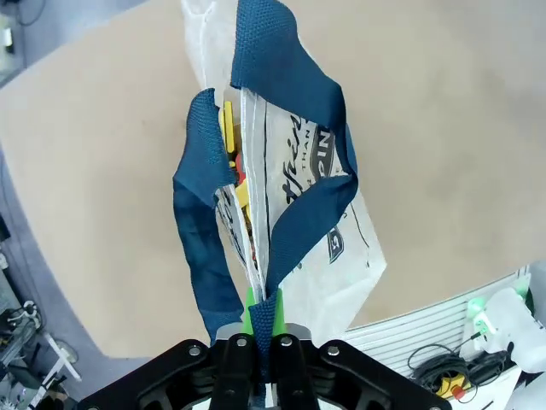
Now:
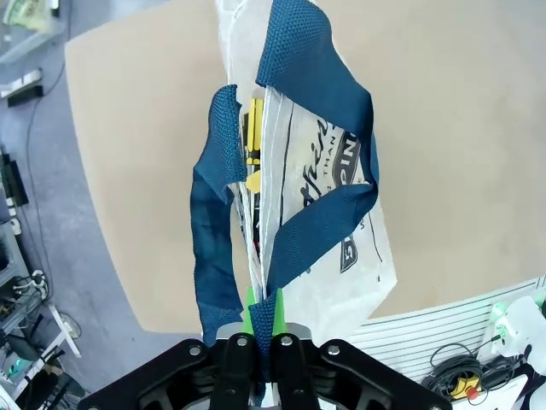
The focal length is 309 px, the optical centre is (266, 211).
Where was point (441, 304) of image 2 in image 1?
[396, 316]
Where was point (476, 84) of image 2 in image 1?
[402, 74]
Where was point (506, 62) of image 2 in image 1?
[440, 42]
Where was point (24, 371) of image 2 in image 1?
[30, 399]
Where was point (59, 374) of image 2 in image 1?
[64, 399]
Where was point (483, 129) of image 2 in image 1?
[417, 124]
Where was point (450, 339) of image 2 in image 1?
[427, 340]
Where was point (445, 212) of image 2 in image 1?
[382, 222]
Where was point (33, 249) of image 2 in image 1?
[22, 281]
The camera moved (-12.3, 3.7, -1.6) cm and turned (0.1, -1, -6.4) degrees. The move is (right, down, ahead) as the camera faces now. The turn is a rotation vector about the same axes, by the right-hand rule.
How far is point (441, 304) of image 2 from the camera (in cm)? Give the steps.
Match in image 1: (396, 316)
Lens distortion: too large to triangulate
Estimated depth ≈ 54.1 cm
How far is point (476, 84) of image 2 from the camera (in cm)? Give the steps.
Match in image 1: (402, 74)
Lens distortion: too large to triangulate
Estimated depth ≈ 39.3 cm
